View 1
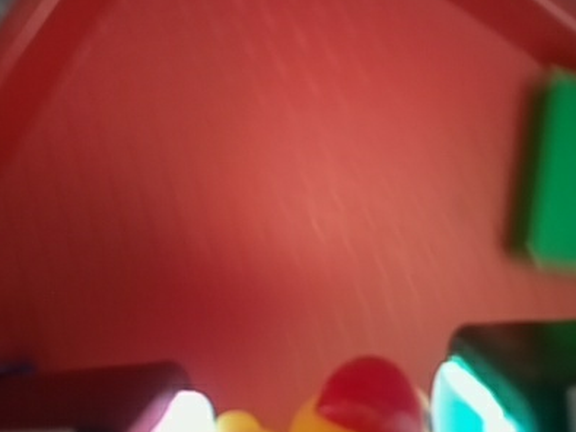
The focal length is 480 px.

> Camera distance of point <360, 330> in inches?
5.8 in
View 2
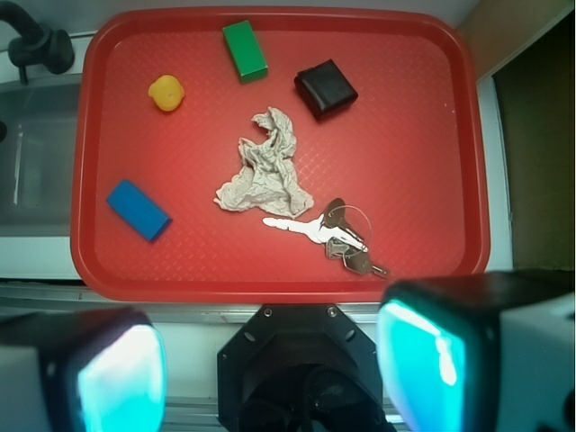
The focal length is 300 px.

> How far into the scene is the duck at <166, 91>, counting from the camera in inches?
10.9 in
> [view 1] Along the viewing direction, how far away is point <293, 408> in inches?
5.8 in
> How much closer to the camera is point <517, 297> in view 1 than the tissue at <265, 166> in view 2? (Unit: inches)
4.6 in
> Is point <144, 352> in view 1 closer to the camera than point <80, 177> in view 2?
yes
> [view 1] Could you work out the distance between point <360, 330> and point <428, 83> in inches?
3.2 in
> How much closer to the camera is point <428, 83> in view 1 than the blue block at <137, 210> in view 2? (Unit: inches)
5.0 in
